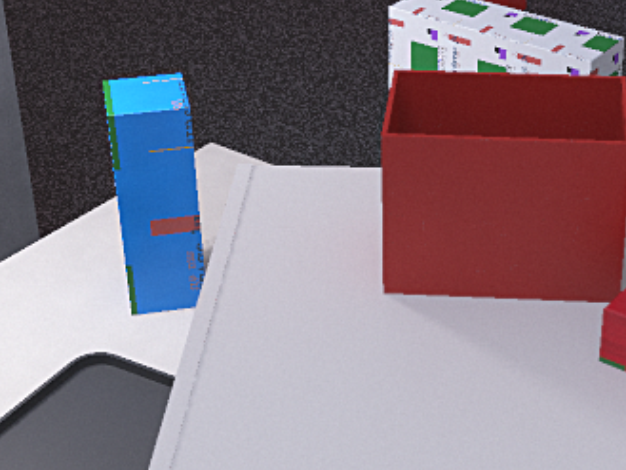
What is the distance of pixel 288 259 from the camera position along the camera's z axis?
2.398 ft

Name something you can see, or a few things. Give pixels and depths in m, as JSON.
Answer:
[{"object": "bin", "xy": [505, 187], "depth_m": 0.662}, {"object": "box", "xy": [156, 191], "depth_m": 1.281}]

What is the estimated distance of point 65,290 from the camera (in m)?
1.38

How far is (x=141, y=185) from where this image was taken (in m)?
1.28

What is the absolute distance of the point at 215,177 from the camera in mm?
1558

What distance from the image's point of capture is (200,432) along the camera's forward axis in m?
0.62

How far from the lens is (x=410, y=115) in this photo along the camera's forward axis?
725 mm

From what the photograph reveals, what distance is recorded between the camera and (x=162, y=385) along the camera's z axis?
1248 mm
